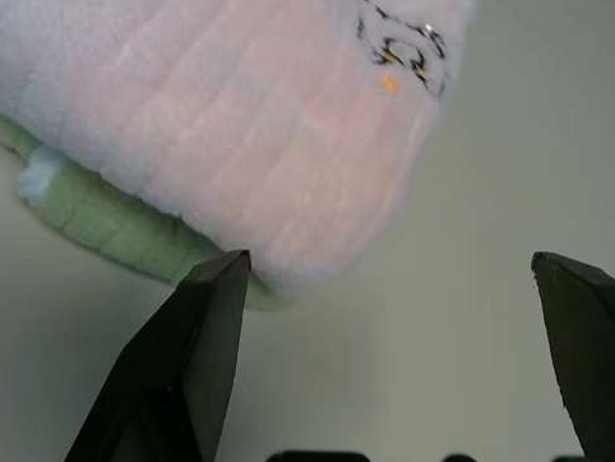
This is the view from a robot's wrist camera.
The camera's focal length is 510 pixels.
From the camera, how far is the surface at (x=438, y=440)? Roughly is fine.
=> 0.23 m
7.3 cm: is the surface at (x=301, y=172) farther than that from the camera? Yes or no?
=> yes
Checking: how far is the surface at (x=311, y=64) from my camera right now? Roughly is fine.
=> 0.16 m
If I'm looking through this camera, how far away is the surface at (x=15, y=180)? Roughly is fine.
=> 0.18 m
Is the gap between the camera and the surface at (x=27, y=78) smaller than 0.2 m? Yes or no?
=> yes
